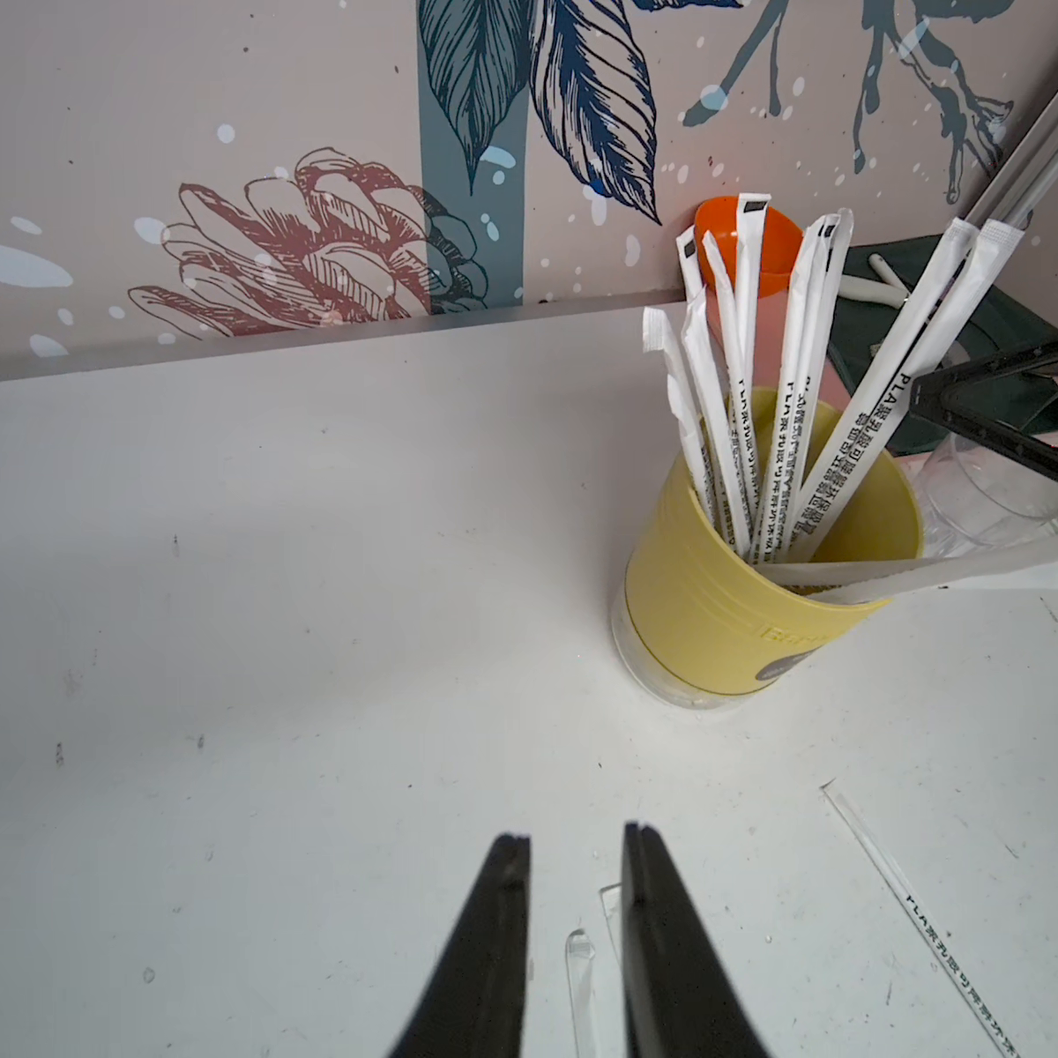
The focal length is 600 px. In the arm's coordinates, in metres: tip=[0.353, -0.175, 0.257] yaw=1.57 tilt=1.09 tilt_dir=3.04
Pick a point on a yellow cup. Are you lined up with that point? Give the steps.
Yellow cup: pixel (709, 629)
Going straight down, the gripper lands at: (483, 928)
Gap right in the picture: about 0.090 m
Gap up in the picture: about 0.107 m
Picture right, in the arm's axes = (cos(yaw), sin(yaw)) = (cos(1.57), sin(1.57)) = (0.001, 1.000)
Picture up, in the arm's axes = (-sin(yaw), cos(yaw)) = (-1.000, 0.001)
Move = gap right * picture right + gap up * picture up = 0.090 * (0.001, 1.000) + 0.107 * (-1.000, 0.001) = (-0.107, 0.090) m
Goal = tip + move = (0.353, -0.175) + (-0.107, 0.090) = (0.246, -0.085) m
Distance to move = sqrt((-0.107)^2 + 0.090^2) = 0.140 m
Lined up (within 0.02 m)? 0.140 >= 0.02, so no
